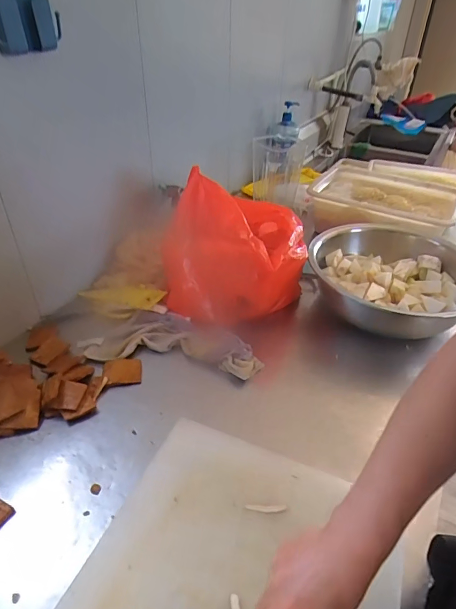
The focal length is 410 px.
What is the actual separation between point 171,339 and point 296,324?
0.901 feet

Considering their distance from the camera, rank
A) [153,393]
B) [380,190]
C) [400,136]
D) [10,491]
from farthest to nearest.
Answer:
[400,136], [380,190], [153,393], [10,491]

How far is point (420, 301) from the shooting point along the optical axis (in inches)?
33.32

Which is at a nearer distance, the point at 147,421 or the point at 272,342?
the point at 147,421

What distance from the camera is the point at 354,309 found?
2.862ft

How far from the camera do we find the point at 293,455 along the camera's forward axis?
603 millimetres

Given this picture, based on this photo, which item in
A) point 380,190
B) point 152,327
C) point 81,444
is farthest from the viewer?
point 380,190

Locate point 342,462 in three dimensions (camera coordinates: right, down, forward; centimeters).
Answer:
(17.0, 23.4, 59.9)

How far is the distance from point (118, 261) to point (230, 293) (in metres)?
0.34

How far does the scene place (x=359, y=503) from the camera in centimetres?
37.3

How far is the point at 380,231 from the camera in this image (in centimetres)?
98.8

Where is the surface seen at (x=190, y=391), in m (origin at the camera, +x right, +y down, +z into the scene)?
(-0.066, 0.152, 0.707)

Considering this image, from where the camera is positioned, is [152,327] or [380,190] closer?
[152,327]

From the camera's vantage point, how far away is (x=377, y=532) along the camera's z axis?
1.173 ft

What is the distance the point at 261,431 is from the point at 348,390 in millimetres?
194

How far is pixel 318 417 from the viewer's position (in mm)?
680

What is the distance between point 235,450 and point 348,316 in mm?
412

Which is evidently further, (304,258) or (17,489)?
(304,258)

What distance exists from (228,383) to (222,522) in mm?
252

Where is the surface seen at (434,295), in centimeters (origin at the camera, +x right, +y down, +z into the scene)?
(44.0, -1.9, 86.2)

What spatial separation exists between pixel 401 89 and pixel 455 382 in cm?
226.6

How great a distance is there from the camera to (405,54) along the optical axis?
82.49 inches

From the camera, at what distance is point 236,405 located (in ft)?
2.28
